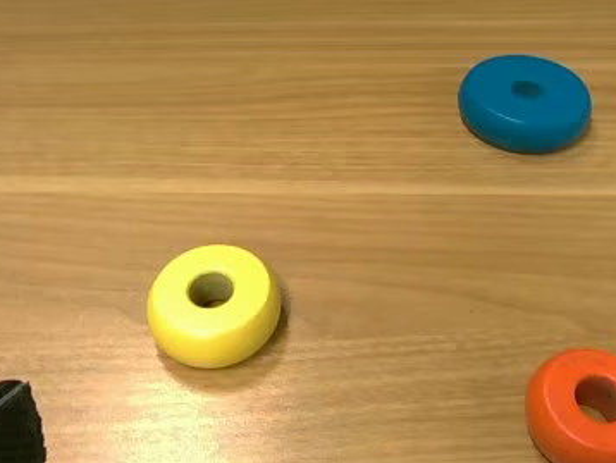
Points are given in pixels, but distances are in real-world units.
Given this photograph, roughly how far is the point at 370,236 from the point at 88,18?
0.842ft

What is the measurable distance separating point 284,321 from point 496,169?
0.13 metres

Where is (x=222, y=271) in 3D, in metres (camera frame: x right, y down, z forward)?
(-0.031, 0.014, 0.253)

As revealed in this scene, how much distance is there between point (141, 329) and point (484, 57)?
0.25m

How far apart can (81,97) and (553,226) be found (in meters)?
0.25

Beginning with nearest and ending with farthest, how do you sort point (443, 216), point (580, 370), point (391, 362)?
1. point (580, 370)
2. point (391, 362)
3. point (443, 216)

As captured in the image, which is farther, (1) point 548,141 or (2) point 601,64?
(2) point 601,64

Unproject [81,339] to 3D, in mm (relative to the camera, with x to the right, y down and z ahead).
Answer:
(-83, 40, 258)

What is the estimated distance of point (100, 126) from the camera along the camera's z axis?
0.35m

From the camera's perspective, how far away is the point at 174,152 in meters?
0.33

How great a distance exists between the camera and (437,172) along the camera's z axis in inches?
12.51

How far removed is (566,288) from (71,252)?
20.4 cm

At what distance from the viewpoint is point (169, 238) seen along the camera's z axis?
0.960ft

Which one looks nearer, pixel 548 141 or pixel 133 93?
pixel 548 141

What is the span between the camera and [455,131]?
1.112ft

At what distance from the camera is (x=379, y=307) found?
0.26m

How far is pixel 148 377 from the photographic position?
0.25 m

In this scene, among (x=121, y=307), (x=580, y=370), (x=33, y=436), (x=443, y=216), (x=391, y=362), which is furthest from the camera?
(x=443, y=216)

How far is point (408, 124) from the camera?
1.130 ft

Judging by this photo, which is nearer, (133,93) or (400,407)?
(400,407)

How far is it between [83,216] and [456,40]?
0.24 m

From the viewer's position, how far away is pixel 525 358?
9.64 inches

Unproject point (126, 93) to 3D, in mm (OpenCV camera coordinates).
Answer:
(-98, -75, 369)
